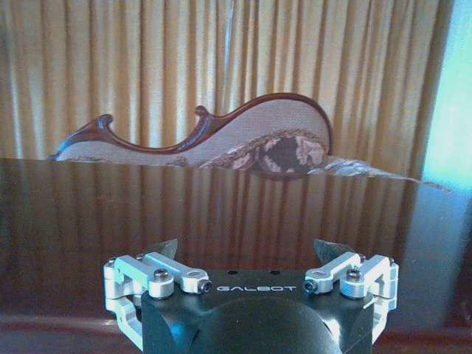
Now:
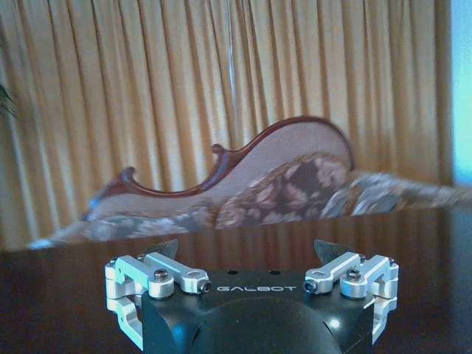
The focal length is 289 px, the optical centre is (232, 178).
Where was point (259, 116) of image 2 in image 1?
[248, 87]
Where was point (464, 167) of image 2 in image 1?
[431, 169]
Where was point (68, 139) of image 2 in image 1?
[43, 76]
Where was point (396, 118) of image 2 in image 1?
[379, 114]
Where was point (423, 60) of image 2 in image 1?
[416, 61]
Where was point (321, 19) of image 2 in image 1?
[326, 0]
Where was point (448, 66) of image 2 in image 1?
[437, 72]
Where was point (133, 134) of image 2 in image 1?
[116, 83]
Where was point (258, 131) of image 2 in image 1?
[245, 101]
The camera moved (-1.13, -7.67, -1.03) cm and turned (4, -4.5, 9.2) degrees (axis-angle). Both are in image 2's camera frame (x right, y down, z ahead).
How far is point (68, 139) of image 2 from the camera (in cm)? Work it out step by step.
Same point in image 1: (43, 76)
Lens distortion: small
Corrected for the turn = (43, 76) rotated by (-4, 4.5, -9.2) degrees = (66, 130)
Parallax in y = 130 − 139 = -9 px, too small to triangulate
Depth ≈ 226.8 cm
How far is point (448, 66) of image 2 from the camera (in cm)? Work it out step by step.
Same point in image 1: (437, 72)
Lens distortion: small
Corrected for the turn = (437, 72) rotated by (-4, 4.5, -9.2) degrees = (448, 55)
Parallax in y = 55 − 66 = -11 px
Pixels from centre = 55 − 178 = -123 px
Depth = (focal length × move down − pixels from centre × move ahead) ÷ parallax = (289 × (-7.67) − (-123) × (-1.03)) ÷ (-11) = (-2216.63 − 126.69) ÷ (-11) = -2343.32 ÷ (-11) = 213.0 cm
